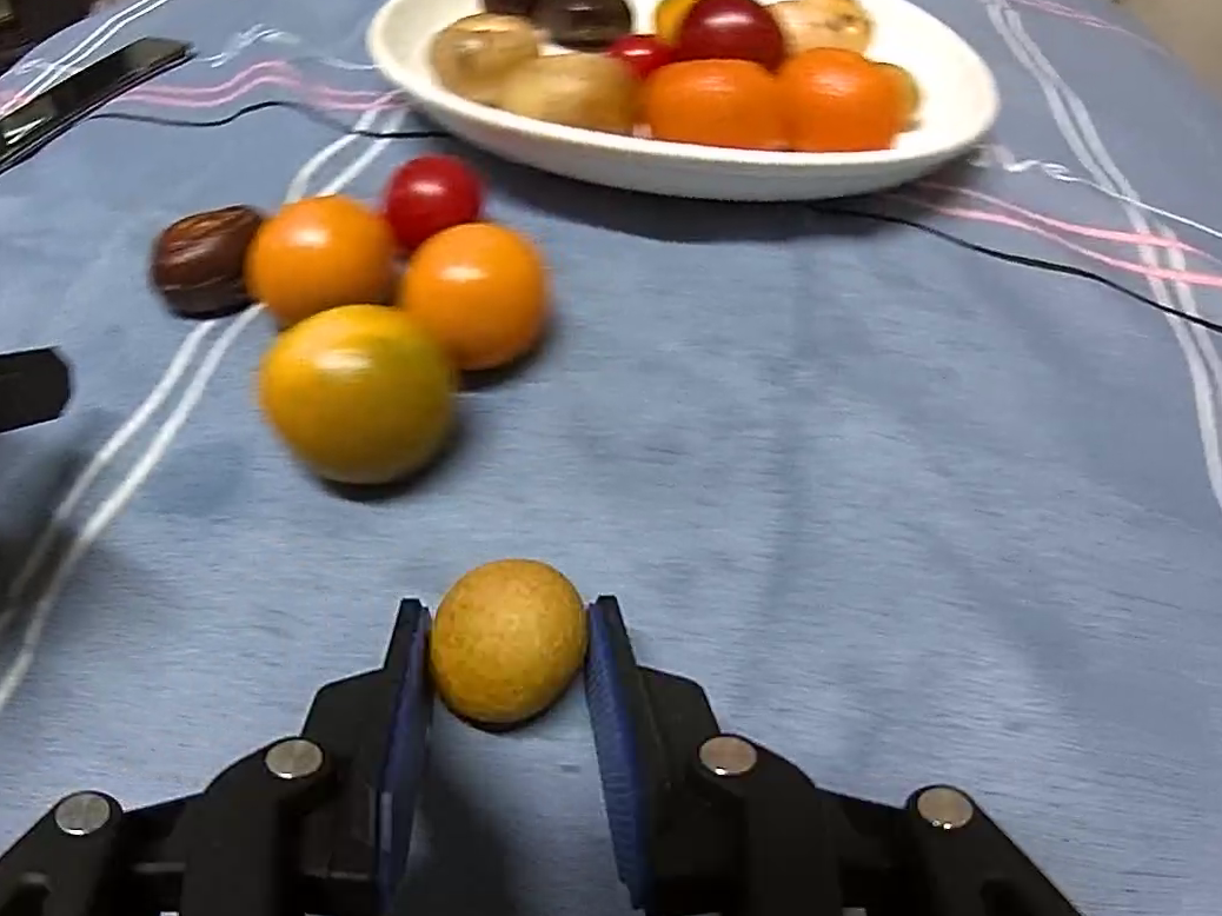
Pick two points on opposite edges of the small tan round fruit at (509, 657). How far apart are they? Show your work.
Actual size ≈ 2.7 cm
Edges: (509, 559), (509, 729)
Apparent size = 729 − 559 = 170 px
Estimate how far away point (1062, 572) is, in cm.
12.6
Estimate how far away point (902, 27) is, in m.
0.263
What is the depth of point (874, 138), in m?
0.194
